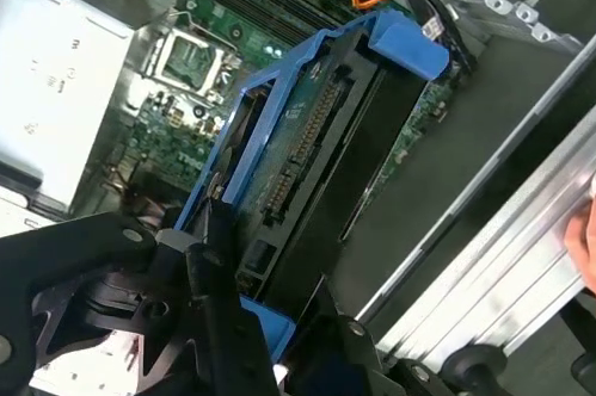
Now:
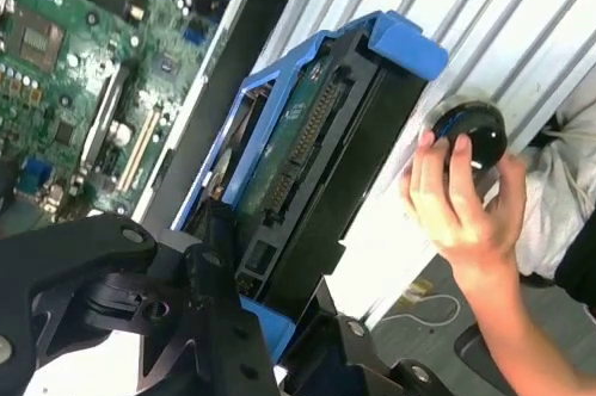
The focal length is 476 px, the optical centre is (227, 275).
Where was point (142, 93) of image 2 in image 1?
hidden
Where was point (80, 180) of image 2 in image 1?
hidden
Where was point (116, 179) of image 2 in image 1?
hidden
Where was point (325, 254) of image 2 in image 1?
moved
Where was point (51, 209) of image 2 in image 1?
hidden
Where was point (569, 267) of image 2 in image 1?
out of view
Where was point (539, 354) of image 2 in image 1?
out of view
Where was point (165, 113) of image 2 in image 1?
hidden
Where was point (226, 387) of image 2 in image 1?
on the gripper
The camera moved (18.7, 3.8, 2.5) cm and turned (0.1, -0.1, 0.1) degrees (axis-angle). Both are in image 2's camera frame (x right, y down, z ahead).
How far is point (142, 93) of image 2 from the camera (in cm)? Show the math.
Match in image 1: hidden, so can't triangulate
Estimated depth: about 42.2 cm
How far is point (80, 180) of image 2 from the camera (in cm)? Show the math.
Match in image 1: hidden, so can't triangulate
Estimated depth: about 40.8 cm
